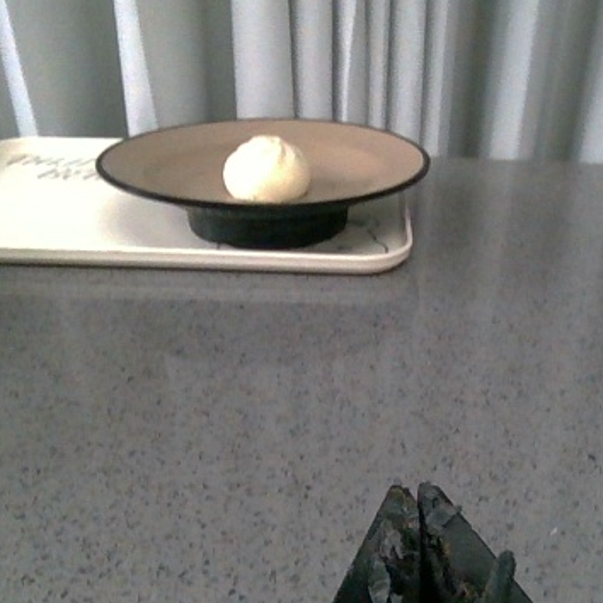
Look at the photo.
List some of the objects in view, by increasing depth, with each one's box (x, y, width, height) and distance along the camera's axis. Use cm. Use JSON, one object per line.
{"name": "cream round ball", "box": [223, 135, 89, 69], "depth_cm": 44.3}
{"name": "brown and black bowl", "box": [95, 119, 334, 130], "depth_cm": 51.8}

